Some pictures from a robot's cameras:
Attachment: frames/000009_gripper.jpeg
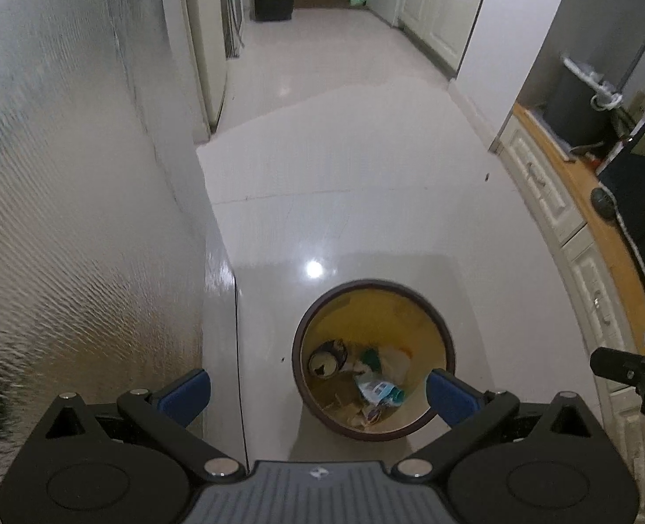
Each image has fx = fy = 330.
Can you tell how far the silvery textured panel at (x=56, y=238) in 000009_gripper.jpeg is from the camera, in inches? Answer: 4.4 inches
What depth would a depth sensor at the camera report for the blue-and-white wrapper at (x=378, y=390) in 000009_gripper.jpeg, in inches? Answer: 22.2 inches
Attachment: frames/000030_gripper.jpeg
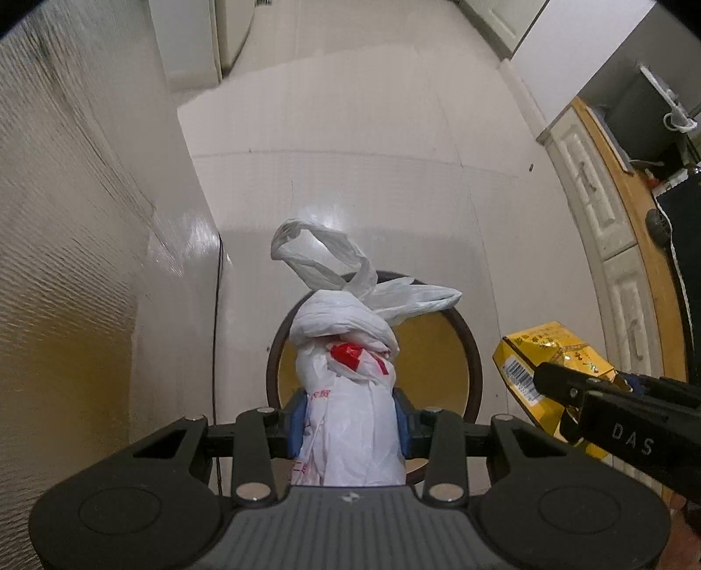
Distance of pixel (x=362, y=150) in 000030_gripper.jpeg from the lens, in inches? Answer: 28.8 inches
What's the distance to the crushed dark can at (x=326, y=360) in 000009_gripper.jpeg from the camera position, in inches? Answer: 23.2 inches
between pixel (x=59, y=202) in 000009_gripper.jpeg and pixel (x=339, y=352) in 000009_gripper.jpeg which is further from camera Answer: Pixel (x=339, y=352) in 000009_gripper.jpeg
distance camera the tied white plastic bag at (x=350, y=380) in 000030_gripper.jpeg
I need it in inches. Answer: 5.4 inches
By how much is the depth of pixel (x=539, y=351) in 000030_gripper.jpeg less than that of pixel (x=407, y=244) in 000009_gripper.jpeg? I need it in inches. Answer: 27.4 inches
